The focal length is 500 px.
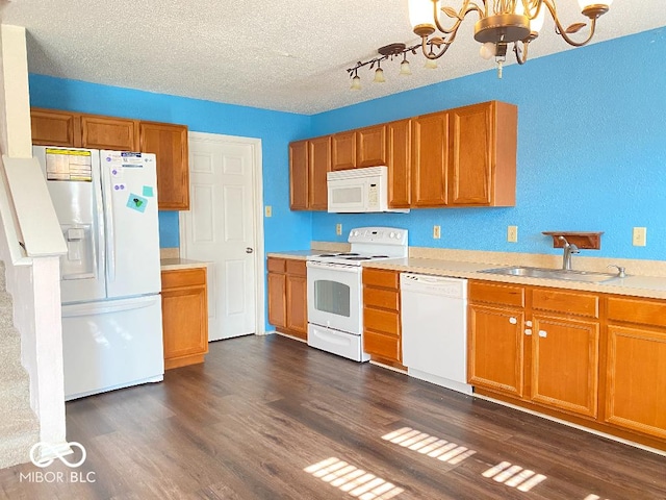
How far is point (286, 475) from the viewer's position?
244 centimetres

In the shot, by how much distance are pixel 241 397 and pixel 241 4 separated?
251 cm

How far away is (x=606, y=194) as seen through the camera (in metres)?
3.28

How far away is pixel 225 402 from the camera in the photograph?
3.40 meters

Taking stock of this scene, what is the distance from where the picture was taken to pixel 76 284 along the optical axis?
11.1ft

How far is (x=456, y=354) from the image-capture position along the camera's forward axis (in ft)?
11.5

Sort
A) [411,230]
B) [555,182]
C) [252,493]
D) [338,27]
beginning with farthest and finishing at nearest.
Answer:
[411,230] > [555,182] > [338,27] > [252,493]

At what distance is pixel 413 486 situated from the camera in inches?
91.7

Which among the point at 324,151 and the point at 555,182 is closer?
the point at 555,182

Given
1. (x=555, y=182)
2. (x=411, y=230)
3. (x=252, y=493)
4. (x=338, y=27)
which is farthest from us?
(x=411, y=230)

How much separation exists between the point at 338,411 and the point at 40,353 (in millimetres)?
1775

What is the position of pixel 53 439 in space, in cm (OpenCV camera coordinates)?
(-152, 103, 270)

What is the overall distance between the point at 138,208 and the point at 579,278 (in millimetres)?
3071

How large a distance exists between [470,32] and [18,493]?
138 inches

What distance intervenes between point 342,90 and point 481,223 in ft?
5.79

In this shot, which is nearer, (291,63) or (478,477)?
(478,477)

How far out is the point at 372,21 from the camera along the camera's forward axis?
9.59ft

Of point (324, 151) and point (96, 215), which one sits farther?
point (324, 151)

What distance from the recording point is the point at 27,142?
2.97 metres

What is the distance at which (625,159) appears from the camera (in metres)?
3.19

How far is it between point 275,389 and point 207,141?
2598 mm

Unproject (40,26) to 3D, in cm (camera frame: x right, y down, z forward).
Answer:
(-175, -133, 296)

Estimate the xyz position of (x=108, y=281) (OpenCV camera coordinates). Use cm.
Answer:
(-159, 22, 351)
